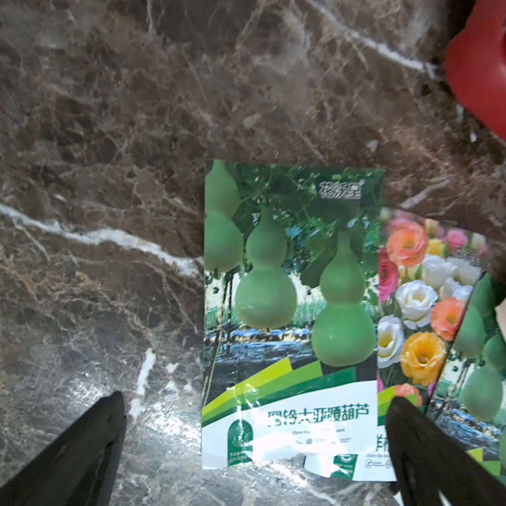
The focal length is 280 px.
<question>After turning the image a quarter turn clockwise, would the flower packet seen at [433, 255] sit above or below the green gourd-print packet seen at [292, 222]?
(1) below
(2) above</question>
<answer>1</answer>
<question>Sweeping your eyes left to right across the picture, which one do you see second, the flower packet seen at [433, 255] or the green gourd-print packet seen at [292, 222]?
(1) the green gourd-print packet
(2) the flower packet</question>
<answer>2</answer>
